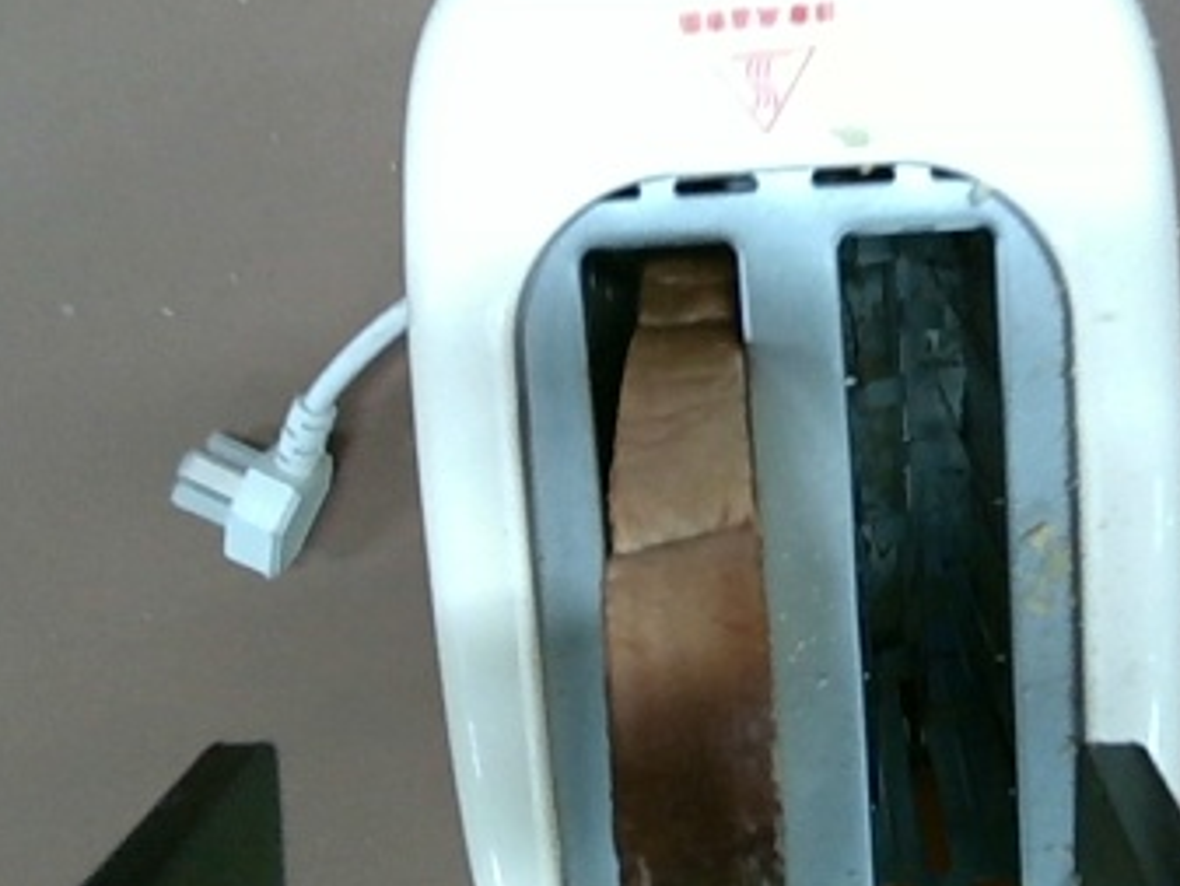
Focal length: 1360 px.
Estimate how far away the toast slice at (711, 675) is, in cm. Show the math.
Actual size ≈ 1.9 cm
Opposite edges: (605, 682), (773, 672)
Apparent size = √((773 - 605)² + (682 - 672)²) = 168 px
Depth = focal length × actual size / apparent size = 1360 × 1.9 / 168 = 15.4 cm
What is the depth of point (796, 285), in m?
0.222
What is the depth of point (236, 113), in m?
0.377
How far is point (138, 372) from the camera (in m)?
0.388
